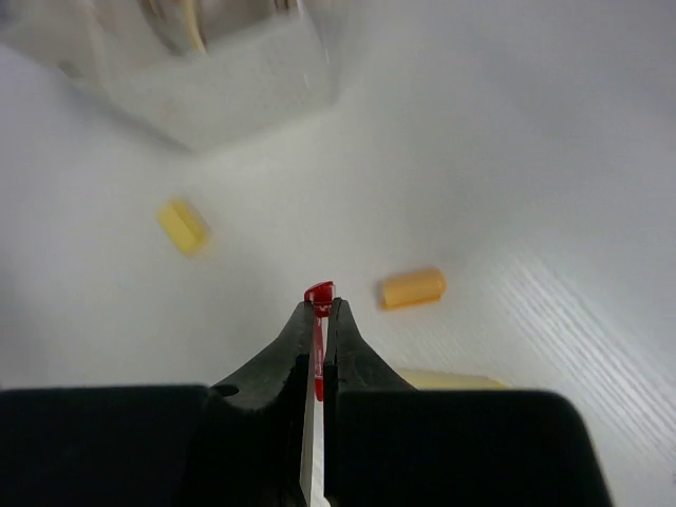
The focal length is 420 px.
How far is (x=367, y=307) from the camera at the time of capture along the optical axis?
0.29 meters

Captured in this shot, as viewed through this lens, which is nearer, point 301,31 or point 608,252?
point 301,31

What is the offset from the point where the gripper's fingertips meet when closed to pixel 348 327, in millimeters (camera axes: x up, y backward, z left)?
(0, 35, -7)

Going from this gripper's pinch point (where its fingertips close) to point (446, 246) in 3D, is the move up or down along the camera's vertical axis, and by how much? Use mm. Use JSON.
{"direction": "up", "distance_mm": 26}

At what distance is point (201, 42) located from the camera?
0.923 ft

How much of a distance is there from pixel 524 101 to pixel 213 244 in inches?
9.83

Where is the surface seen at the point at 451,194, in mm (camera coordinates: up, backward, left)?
(43, -292, -78)

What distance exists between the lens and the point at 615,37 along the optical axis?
0.29 meters

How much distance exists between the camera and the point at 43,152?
366 millimetres

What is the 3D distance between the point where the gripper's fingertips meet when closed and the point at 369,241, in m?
0.15

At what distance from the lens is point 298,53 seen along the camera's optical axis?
9.46 inches

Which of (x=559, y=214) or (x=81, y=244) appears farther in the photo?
(x=81, y=244)

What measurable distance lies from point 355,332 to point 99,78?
0.24 meters

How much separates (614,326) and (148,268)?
334mm

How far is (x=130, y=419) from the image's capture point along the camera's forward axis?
1.27 inches

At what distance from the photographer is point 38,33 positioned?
0.706 feet

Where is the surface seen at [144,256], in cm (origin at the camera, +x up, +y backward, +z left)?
(0.1, -33.2, 15.6)

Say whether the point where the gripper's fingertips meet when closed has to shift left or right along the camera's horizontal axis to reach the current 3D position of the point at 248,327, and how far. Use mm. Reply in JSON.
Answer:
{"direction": "left", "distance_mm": 62}

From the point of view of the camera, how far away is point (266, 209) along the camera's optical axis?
317 millimetres

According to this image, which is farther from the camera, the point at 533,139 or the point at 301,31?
the point at 533,139

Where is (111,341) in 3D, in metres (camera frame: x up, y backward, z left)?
(-0.067, -0.326, 0.180)

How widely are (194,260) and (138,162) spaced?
0.10 meters

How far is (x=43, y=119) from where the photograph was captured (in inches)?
14.62

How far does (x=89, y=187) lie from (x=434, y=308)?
300 millimetres

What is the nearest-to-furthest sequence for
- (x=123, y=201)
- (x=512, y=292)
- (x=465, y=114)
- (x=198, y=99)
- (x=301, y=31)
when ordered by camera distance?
1. (x=301, y=31)
2. (x=198, y=99)
3. (x=512, y=292)
4. (x=465, y=114)
5. (x=123, y=201)

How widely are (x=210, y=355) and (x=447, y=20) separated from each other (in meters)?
0.31

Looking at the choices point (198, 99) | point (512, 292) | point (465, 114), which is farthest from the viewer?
point (465, 114)
